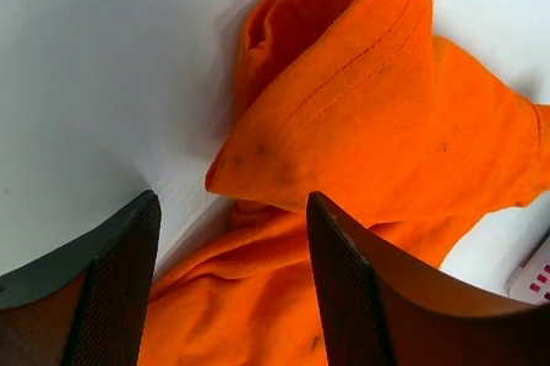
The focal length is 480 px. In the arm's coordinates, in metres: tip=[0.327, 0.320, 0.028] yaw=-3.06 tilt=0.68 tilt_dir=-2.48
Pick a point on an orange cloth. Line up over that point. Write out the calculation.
Orange cloth: pixel (363, 108)
Where the gripper would land: (229, 199)
Offset right in the image ≈ 0.035 m
Offset up in the image ≈ 0.030 m
Image right, in the arm's axes = (cos(yaw), sin(yaw)) = (cos(-3.06), sin(-3.06)) = (-0.997, -0.082)
Image up, in the arm's axes = (-sin(yaw), cos(yaw)) = (0.082, -0.997)
Move = offset right · image right + offset up · image up = 0.035 · (-0.997, -0.082) + 0.030 · (0.082, -0.997) = (-0.032, -0.033) m
Goal = tip + move = (0.327, 0.320) + (-0.032, -0.033) = (0.295, 0.287) m
Distance to move = √((-0.032)² + (-0.033)²) = 0.046 m
Lined up to begin with (within 0.02 m)? 0.046 ≥ 0.02, so no
